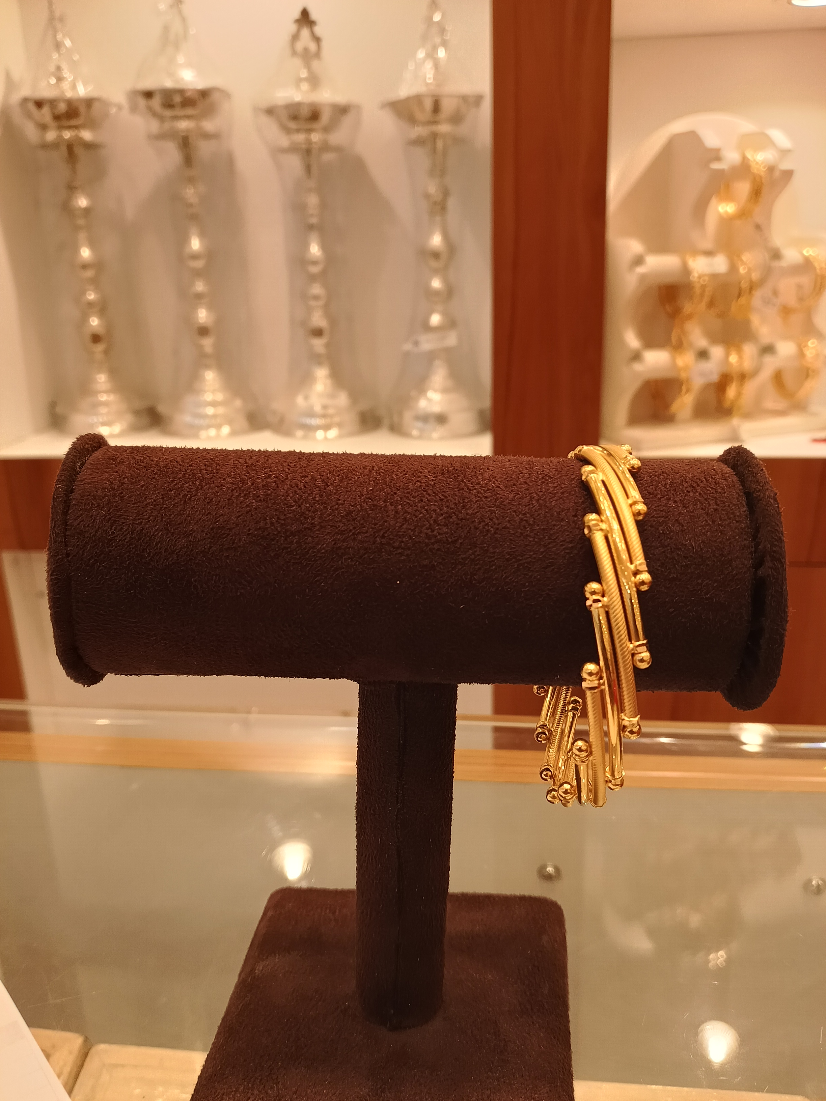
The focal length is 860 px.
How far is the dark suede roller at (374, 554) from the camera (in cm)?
17.8
